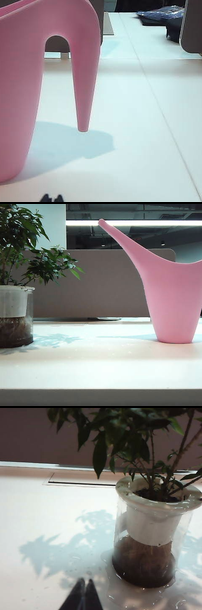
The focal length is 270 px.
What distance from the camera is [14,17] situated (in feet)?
0.660

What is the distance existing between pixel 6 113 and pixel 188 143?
271 mm

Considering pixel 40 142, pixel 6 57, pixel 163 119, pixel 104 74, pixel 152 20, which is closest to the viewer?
pixel 6 57

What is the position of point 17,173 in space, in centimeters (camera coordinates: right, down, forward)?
(-10.5, 9.2, 32.9)

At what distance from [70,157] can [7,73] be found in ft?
0.581

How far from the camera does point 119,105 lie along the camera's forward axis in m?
0.497

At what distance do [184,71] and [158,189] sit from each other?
1.329 feet

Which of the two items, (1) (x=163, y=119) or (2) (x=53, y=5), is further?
(1) (x=163, y=119)

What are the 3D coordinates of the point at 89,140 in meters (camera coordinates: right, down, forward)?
(-0.018, 0.059, 0.399)

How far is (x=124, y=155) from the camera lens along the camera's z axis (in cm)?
37.3

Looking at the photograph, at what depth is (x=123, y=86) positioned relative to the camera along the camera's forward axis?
57.5 cm

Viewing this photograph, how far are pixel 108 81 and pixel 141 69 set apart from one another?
0.115 m

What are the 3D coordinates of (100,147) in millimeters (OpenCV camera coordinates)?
(-1, 67, 385)

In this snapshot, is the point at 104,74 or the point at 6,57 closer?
the point at 6,57

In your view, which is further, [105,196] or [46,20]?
[105,196]

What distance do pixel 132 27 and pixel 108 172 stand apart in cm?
83.7

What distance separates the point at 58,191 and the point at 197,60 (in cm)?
56.3

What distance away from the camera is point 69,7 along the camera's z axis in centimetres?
23.7

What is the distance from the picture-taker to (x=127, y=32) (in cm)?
99.5

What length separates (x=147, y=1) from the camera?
2620mm

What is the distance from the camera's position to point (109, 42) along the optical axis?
2.878 feet

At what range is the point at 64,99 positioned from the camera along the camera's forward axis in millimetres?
516

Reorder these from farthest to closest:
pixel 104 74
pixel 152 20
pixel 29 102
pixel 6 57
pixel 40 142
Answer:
pixel 152 20
pixel 104 74
pixel 40 142
pixel 29 102
pixel 6 57
